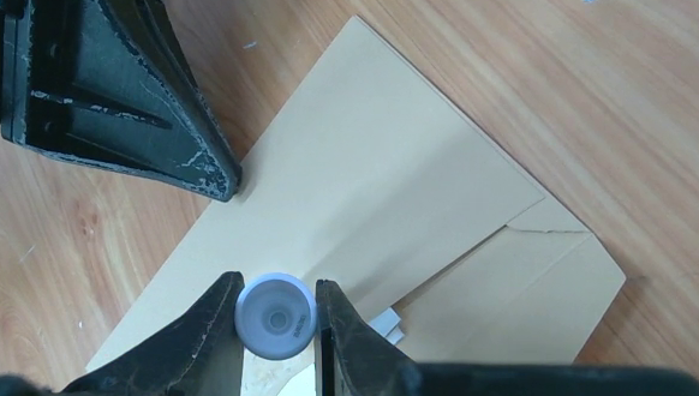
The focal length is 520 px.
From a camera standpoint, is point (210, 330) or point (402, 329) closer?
point (210, 330)

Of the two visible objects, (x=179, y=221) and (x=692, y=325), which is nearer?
(x=692, y=325)

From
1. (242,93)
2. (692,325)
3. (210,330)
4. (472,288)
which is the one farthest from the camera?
(242,93)

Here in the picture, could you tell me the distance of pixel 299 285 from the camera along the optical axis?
0.119 metres

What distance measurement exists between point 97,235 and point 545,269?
0.218m

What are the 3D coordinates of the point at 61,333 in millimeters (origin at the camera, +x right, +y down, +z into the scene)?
(-161, 76, 271)

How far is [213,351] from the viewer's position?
9.1 cm

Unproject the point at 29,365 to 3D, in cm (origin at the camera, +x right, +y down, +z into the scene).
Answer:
(-19.2, 10.0, 28.6)

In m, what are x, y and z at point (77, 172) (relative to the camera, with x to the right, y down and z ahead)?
(-0.152, -0.015, 0.276)

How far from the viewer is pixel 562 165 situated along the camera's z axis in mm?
153

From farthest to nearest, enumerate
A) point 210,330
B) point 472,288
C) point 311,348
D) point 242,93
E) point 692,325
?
point 242,93
point 311,348
point 472,288
point 692,325
point 210,330

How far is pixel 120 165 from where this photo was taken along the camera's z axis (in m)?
0.194

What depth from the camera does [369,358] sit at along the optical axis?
0.085 meters

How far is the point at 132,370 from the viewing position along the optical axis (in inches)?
3.05

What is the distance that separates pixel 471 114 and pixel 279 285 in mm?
86

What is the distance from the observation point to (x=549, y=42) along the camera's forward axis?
158 millimetres

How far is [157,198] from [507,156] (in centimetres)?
16.0

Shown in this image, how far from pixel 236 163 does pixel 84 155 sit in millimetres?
58

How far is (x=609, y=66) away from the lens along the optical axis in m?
0.149

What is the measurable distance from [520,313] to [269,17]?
0.487 ft

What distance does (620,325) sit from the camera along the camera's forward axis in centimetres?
14.1

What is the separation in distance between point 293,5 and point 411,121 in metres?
0.073
